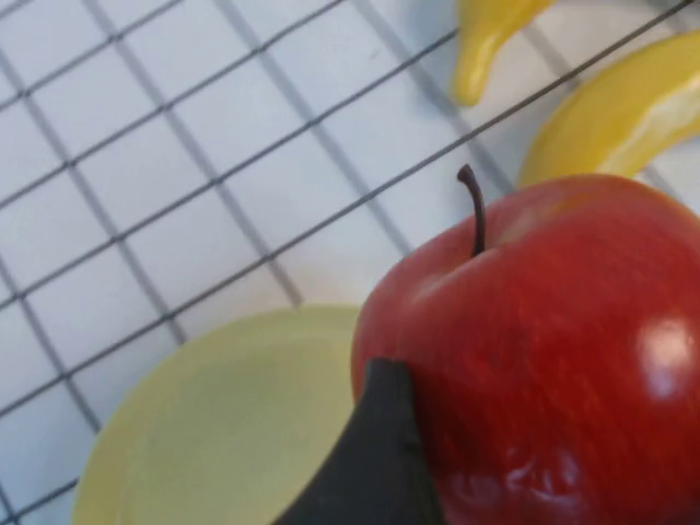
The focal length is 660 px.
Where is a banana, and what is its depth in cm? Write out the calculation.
Position in the image: (638, 108)
Endpoints: (591, 80), (646, 164)
Size in pixels = sqrt((646 - 591)^2 + (164 - 80)^2) = 100 px
Actual size: about 3.5 cm
Depth = focal length * actual size / size in pixels = 660 * 3.5 / 100 = 23.1 cm
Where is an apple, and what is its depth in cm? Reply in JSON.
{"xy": [548, 341], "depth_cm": 8.7}
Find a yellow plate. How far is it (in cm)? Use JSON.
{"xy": [224, 432], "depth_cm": 25.5}
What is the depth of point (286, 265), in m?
0.264
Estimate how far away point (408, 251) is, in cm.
25.8
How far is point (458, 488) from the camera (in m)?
0.092
